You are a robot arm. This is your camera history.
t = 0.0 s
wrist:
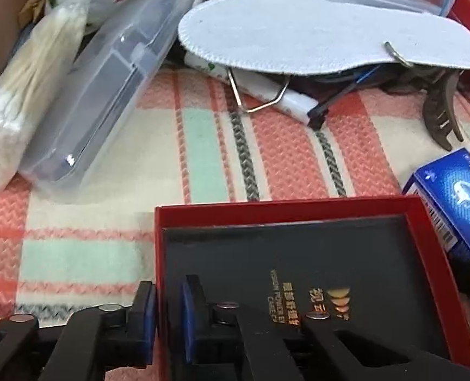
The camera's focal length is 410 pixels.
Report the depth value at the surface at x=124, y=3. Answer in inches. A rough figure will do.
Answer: 8 inches
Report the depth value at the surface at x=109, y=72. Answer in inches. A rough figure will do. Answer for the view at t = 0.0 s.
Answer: 7 inches
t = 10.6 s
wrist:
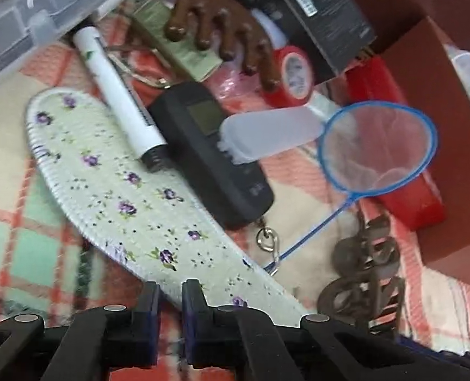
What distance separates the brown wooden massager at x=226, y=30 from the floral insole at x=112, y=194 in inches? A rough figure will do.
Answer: 5 inches
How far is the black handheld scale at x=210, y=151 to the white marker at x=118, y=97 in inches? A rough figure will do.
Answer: 2 inches
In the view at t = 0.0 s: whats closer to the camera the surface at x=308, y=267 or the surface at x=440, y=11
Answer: the surface at x=308, y=267
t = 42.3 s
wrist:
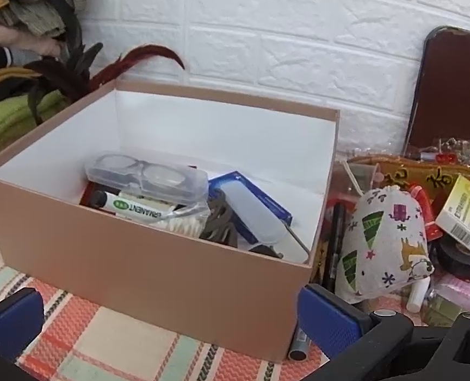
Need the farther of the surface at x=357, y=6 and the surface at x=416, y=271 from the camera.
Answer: the surface at x=357, y=6
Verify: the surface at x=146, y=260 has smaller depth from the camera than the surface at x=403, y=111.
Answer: yes
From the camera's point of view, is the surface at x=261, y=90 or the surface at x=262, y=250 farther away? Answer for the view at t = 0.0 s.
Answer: the surface at x=261, y=90
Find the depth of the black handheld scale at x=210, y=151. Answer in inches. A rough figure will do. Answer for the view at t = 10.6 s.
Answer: 8 inches
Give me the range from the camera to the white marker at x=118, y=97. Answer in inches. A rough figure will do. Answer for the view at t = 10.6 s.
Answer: 8 inches
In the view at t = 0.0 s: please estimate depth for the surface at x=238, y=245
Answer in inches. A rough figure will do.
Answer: 7 inches
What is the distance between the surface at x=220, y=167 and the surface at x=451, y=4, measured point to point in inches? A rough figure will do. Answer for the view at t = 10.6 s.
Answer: 17 inches
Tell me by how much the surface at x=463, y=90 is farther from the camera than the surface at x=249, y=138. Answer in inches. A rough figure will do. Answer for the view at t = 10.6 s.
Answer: 6 inches
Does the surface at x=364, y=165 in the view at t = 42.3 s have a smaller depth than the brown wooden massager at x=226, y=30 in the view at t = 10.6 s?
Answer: no
